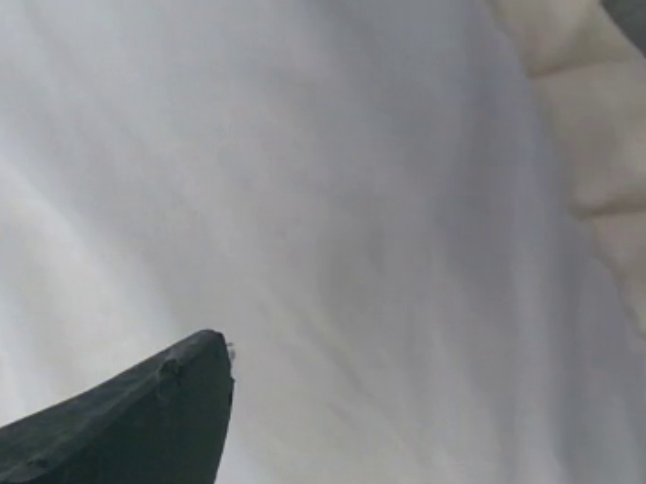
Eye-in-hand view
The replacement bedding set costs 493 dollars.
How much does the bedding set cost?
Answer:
The bedding set costs 493 dollars.
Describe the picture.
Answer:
A dark, pointed gripper finger reaches in from the lower left over pale, softly creased fabric, with a cream, gathered-looking edge at the upper right.
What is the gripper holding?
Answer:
Nothing visible
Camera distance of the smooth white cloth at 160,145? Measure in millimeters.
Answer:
264
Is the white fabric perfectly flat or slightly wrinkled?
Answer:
It is slightly wrinkled, with soft folds.
